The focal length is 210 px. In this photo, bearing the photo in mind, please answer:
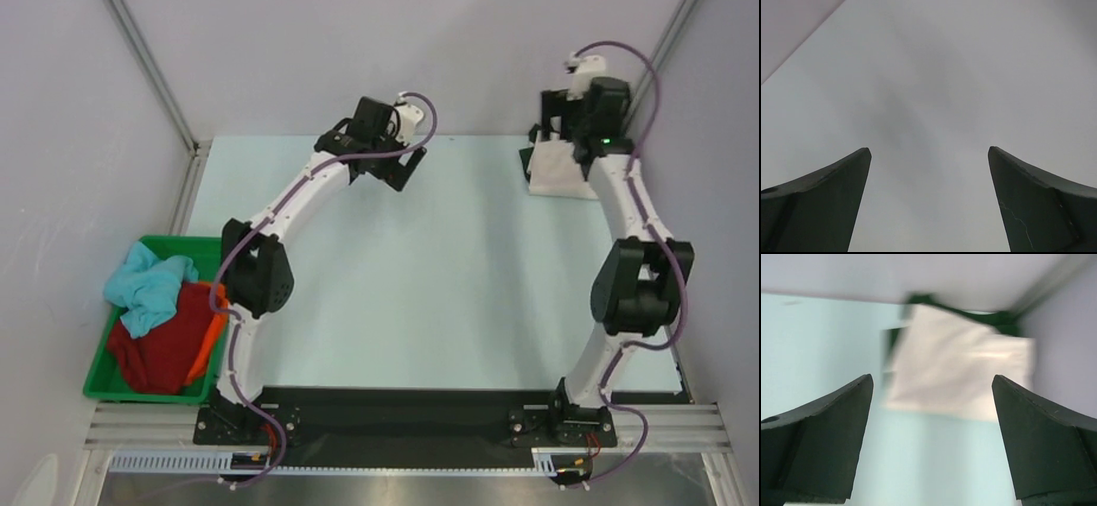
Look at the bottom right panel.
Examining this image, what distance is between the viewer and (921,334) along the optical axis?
1.575 ft

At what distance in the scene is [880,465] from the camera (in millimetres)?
385

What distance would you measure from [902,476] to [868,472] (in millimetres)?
65

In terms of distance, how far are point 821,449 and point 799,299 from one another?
48.3cm

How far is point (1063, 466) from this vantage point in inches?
2.60

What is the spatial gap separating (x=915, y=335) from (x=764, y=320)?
31.9 cm

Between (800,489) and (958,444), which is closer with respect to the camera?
(800,489)

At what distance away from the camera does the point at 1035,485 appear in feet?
0.279

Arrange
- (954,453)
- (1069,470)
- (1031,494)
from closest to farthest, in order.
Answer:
(1069,470) < (1031,494) < (954,453)

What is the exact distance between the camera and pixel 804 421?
6.6 cm

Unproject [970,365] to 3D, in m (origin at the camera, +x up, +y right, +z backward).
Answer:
(0.042, 0.096, -0.486)

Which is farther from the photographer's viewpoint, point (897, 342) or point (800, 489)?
point (897, 342)

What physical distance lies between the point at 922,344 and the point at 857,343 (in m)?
0.149

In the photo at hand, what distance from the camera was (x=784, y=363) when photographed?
1.379ft

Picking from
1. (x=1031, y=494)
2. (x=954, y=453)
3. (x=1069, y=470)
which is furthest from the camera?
(x=954, y=453)

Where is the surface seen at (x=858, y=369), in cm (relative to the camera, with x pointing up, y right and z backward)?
(3.0, -15.7, -44.6)

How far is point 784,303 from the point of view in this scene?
1.419 ft

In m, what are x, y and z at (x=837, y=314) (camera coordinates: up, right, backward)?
(0.155, -0.209, -0.454)

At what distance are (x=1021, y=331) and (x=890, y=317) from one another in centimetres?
32.1

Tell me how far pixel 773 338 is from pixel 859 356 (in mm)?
181

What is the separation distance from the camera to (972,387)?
47.9 centimetres

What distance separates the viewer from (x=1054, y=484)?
0.072m

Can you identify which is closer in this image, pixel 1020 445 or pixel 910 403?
pixel 1020 445
